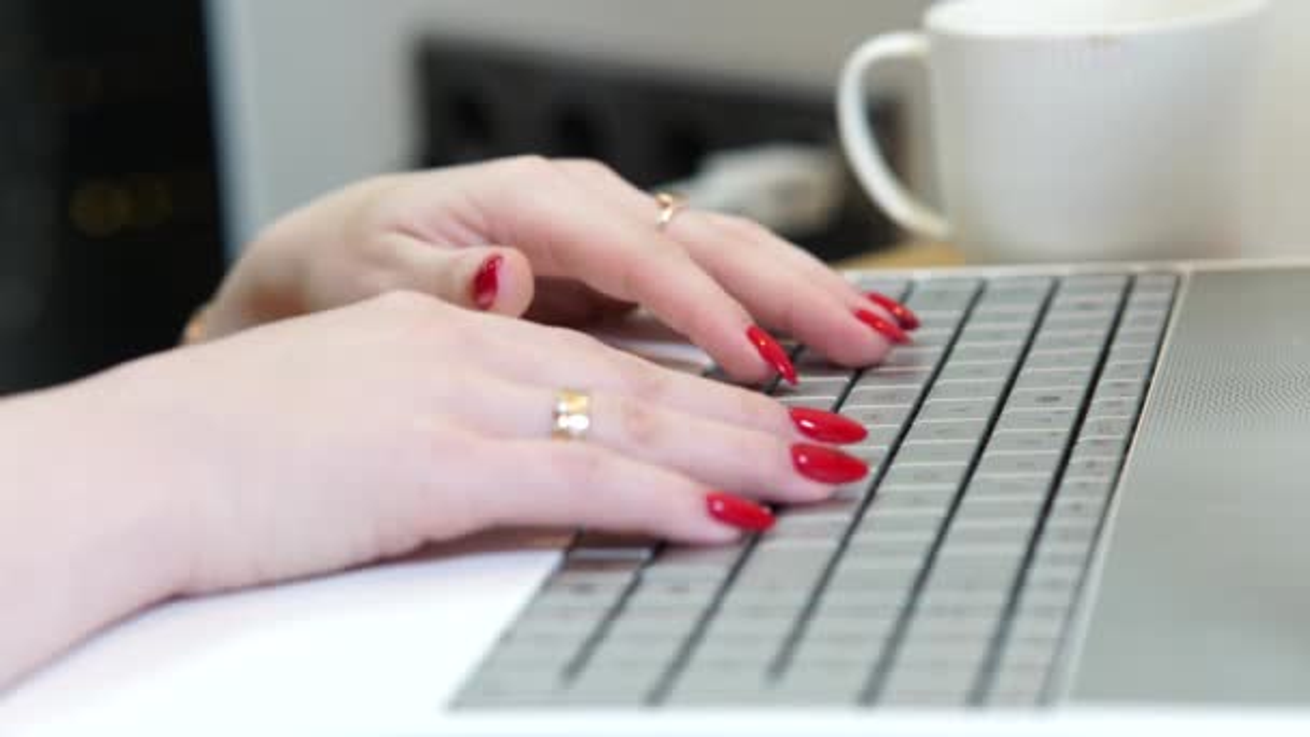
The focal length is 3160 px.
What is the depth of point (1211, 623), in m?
0.658
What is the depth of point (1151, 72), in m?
0.946
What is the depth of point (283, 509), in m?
0.726
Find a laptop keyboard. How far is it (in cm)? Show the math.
Location: (884, 539)
Edges: (464, 707), (1168, 313)
Span in the image = sqrt((1168 - 464)^2 + (707 - 313)^2) = 807 px
Actual span ≈ 18.0 cm
Depth = focal length * actual span / span in the image = 3160 * 18.0 / 807 = 70.5 cm
